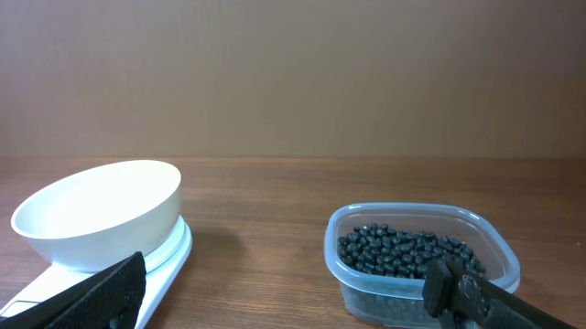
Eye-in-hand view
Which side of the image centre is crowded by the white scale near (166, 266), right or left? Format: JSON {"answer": "left"}
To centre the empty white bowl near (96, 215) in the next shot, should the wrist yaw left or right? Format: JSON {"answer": "left"}
